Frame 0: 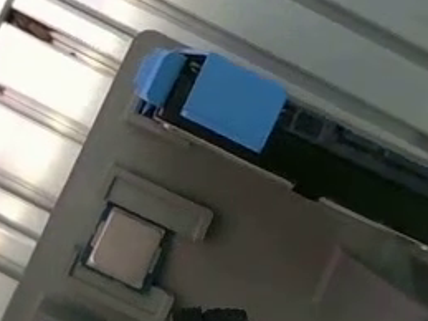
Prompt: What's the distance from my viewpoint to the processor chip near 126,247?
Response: around 0.335 meters

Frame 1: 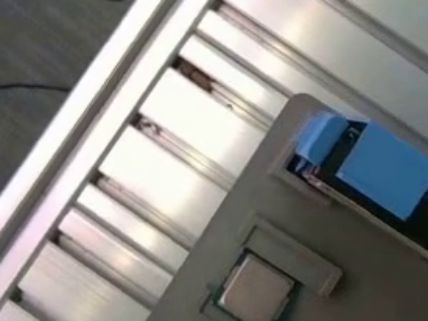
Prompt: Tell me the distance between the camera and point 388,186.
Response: around 0.186 meters

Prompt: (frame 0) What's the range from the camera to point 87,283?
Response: around 0.335 meters

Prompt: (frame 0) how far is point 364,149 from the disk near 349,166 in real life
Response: around 0.007 meters

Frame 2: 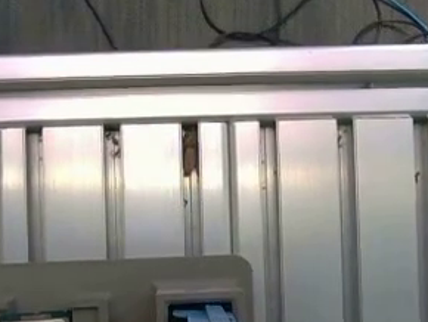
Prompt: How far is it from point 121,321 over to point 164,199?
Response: around 0.065 meters

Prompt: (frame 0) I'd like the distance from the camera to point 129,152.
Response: around 0.339 meters

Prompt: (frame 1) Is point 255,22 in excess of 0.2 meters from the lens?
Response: yes

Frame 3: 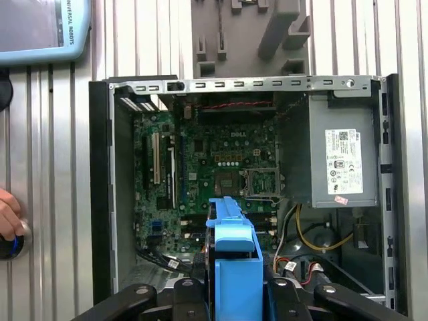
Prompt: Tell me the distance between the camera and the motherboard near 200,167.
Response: around 0.457 meters

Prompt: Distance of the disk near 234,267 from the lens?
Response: around 0.115 meters

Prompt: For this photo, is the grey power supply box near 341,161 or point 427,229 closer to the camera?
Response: the grey power supply box near 341,161

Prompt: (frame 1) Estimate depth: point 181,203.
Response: around 0.356 meters

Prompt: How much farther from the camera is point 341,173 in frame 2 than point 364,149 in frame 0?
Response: 0.110 meters

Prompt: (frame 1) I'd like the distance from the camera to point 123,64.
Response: around 0.365 meters

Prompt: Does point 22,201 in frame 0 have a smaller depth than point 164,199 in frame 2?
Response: no

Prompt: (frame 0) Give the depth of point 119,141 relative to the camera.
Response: around 0.339 meters

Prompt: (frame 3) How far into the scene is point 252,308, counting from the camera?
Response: around 0.113 meters

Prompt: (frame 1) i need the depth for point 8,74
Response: around 1.248 meters

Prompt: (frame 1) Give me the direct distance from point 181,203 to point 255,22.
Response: around 0.111 meters

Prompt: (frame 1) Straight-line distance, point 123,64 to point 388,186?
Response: around 0.217 meters

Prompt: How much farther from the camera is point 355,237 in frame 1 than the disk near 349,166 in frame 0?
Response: 0.133 meters

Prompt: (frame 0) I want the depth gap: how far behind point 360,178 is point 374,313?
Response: around 0.076 meters

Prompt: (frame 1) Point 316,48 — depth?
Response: around 0.349 meters

